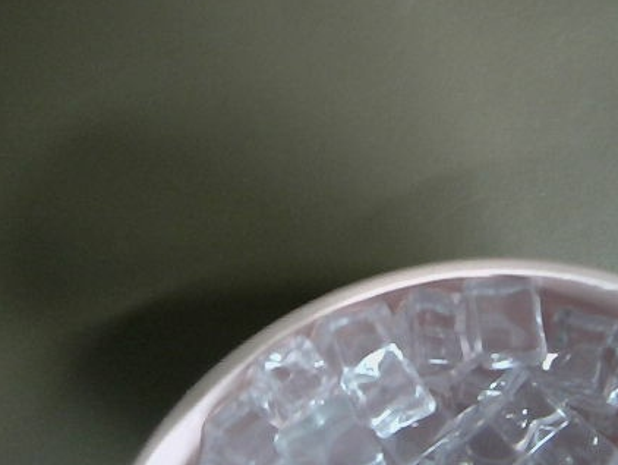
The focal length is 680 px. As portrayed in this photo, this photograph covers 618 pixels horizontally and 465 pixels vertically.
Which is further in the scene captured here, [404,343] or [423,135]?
[423,135]

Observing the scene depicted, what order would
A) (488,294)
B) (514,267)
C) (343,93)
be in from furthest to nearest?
1. (343,93)
2. (488,294)
3. (514,267)

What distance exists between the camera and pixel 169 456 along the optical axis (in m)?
0.196

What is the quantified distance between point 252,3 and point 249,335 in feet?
0.405

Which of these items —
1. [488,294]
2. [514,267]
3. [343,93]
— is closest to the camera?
[514,267]

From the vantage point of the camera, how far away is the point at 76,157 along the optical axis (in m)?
0.256

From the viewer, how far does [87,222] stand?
258 mm

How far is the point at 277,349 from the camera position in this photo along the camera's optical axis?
0.665 ft

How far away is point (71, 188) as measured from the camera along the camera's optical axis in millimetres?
257

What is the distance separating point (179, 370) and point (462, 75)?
15.3cm

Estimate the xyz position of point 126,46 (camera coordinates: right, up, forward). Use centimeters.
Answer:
(-6.7, 6.9, 25.0)

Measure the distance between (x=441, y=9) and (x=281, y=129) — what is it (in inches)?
2.91

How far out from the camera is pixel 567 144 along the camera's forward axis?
0.808 feet

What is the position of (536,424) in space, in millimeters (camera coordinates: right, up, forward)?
(68, -57, 201)

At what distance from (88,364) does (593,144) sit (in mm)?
207

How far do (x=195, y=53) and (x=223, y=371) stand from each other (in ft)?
0.438

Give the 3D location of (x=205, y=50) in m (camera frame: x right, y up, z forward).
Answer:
(-0.038, 0.067, 0.249)

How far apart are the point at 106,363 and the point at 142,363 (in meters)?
0.014

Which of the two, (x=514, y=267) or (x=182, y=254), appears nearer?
(x=514, y=267)

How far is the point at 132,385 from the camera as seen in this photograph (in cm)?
26.4

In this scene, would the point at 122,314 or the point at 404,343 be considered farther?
the point at 122,314

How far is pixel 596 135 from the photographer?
0.805ft

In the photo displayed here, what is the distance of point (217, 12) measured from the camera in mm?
247
